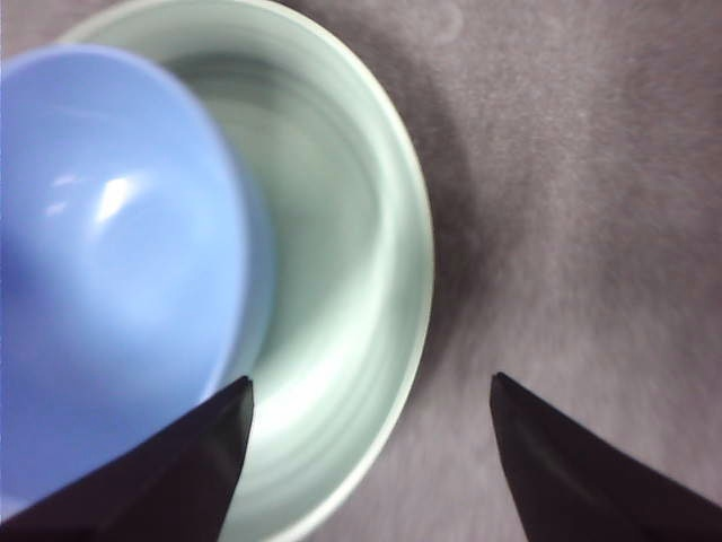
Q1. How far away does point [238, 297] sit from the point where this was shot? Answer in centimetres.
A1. 15.6 centimetres

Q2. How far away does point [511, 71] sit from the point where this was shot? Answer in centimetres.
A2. 17.5 centimetres

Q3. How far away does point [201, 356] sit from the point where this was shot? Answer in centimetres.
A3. 18.8 centimetres

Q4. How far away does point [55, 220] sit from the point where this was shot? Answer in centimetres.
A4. 19.8 centimetres

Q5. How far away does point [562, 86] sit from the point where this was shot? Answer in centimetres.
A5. 17.0 centimetres

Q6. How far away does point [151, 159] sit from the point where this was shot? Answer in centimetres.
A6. 18.9 centimetres

